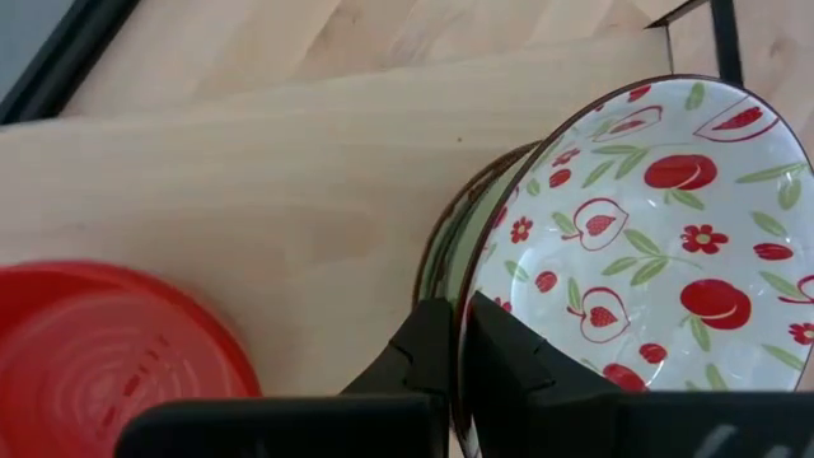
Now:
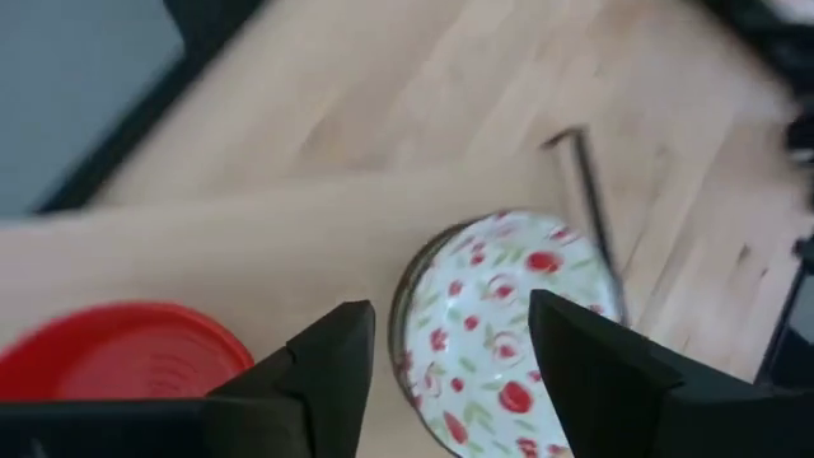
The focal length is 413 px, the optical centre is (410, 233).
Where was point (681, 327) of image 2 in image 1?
hidden
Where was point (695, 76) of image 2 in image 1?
out of view
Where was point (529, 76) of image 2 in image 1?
out of view
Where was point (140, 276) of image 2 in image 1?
[93, 230]
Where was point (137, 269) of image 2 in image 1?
[89, 220]
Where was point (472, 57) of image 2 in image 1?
out of view
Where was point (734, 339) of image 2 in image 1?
out of view
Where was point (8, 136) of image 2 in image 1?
out of view
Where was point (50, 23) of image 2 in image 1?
out of view
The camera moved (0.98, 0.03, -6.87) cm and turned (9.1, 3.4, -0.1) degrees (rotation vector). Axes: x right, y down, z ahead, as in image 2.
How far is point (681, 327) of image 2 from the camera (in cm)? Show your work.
Same point in image 1: hidden, so can't triangulate
Depth by eye ≈ 49.8 cm
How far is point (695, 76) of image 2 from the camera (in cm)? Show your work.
Same point in image 1: out of view, so can't triangulate
Depth by eye ≈ 54.1 cm
